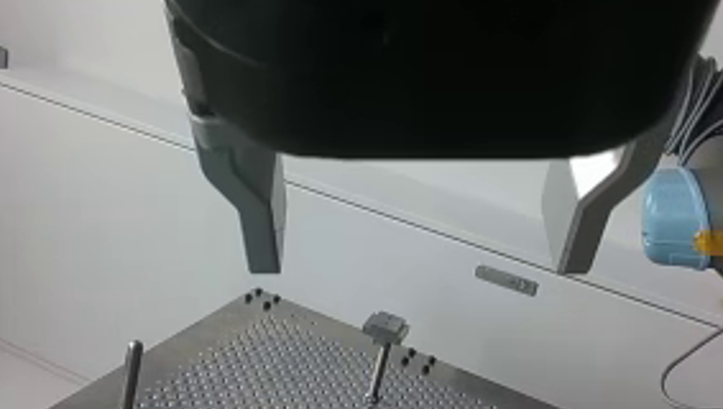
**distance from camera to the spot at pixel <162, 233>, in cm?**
roughly 172.8 cm

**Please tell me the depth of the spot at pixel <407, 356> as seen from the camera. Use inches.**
roughly 40.8 in

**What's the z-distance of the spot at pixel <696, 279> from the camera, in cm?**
roughly 150.4 cm

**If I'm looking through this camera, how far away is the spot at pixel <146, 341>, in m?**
roughly 1.813 m

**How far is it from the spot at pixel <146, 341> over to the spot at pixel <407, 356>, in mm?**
roughly 967 mm

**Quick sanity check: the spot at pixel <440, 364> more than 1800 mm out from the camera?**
no

